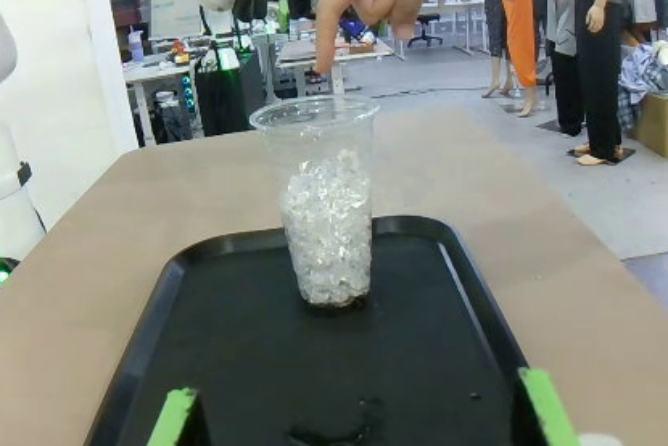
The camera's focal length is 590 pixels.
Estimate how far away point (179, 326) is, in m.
0.431
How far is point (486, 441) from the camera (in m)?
0.274
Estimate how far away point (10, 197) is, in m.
0.812
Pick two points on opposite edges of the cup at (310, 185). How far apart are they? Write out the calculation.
True span ≈ 14.8 cm
Edges: (306, 299), (314, 97)
Span in pixels = √((314 - 306)² + (299 - 97)²) = 202 px
